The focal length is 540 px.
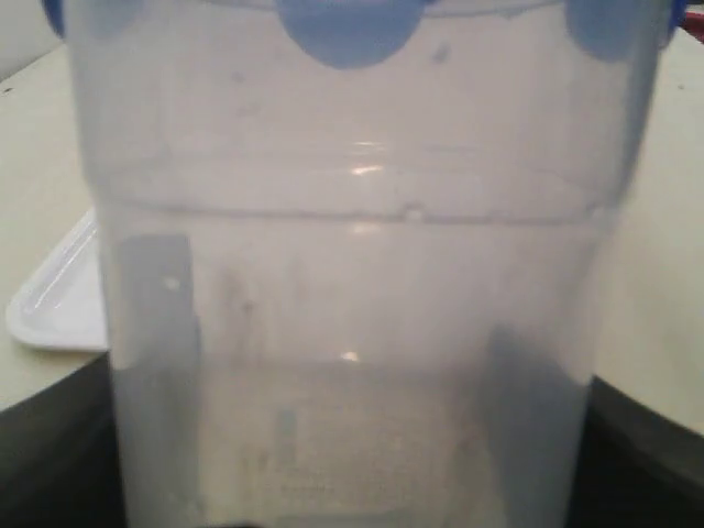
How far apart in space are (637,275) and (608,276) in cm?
1.4

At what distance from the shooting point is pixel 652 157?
13.93 inches

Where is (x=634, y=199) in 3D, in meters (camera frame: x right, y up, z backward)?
(0.165, 0.023, -0.318)

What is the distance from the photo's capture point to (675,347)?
0.232m

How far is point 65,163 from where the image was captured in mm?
387

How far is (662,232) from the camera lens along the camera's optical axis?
293 mm

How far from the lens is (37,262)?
0.300 metres

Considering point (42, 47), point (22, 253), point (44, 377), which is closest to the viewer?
point (44, 377)

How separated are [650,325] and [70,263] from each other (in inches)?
11.27

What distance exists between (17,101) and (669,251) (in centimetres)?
51.4

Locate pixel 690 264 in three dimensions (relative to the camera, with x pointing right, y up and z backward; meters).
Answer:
(0.170, -0.013, -0.273)

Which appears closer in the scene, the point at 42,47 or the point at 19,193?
the point at 19,193

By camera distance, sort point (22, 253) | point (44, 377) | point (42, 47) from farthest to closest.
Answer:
point (42, 47) > point (22, 253) > point (44, 377)

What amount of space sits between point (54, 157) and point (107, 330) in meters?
0.207

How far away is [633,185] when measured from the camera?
32.5 centimetres

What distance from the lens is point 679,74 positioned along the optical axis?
17.98 inches

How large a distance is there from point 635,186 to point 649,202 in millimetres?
18

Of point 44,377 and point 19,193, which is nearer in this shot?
point 44,377

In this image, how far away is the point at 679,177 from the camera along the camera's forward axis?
335mm

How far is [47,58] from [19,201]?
0.280m

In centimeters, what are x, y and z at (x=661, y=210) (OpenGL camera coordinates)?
(17.6, 1.6, -30.9)

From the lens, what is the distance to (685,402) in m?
0.211
